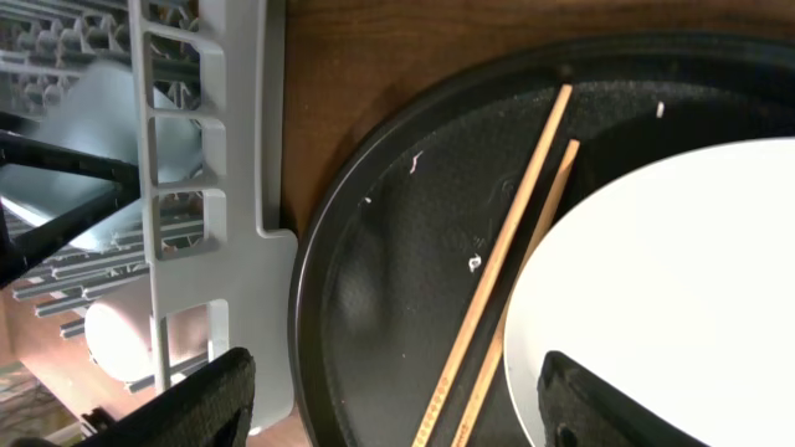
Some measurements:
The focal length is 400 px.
Moving straight along its axis, the tool tip reaches the level of the wooden chopsticks located at (493, 271) after 112 mm.
The left/right gap between the gripper fingers and the wooden chopsticks located at (493, 271) measures 52 mm to the right.
